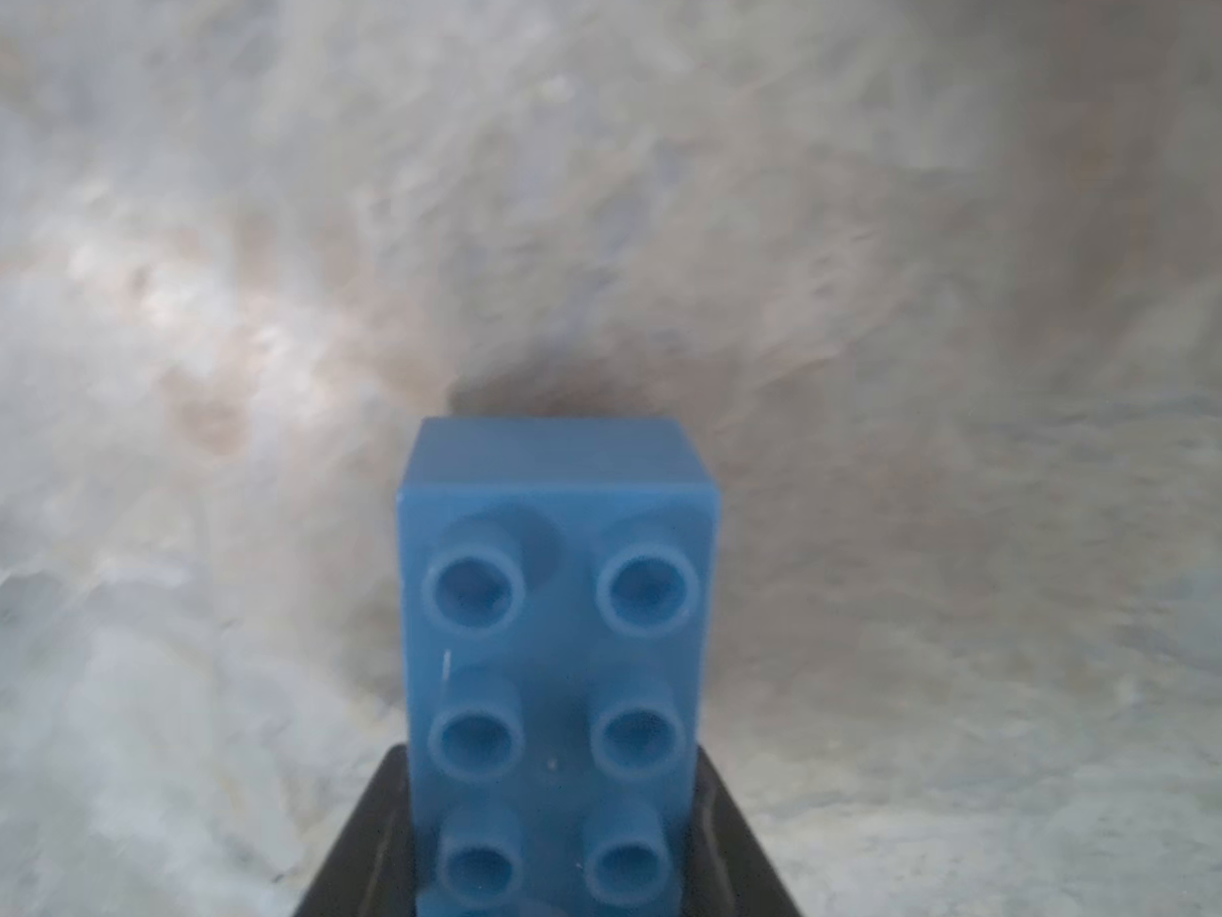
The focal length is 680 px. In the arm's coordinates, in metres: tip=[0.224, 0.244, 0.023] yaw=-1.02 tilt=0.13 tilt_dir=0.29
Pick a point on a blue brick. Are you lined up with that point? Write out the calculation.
Blue brick: at (557, 516)
Spot straight below the gripper: (541, 770)
Error right in the picture ≈ 0.001 m
Error up in the picture ≈ 0.045 m
Picture right, in the arm's axes = (cos(yaw), sin(yaw)) = (cos(-1.02), sin(-1.02)) = (0.523, -0.852)
Picture up, in the arm's axes = (-sin(yaw), cos(yaw)) = (0.852, 0.523)
Move = error right × picture right + error up × picture up = 0.001 × (0.523, -0.852) + 0.045 × (0.852, 0.523) = (0.039, 0.023) m
Goal = tip + move = (0.224, 0.244) + (0.039, 0.023) = (0.263, 0.267) m
Length of the move = √(0.039² + 0.023²) = 0.045 m
Lined up (within 0.02 m)? 0.045 ≥ 0.02, so no
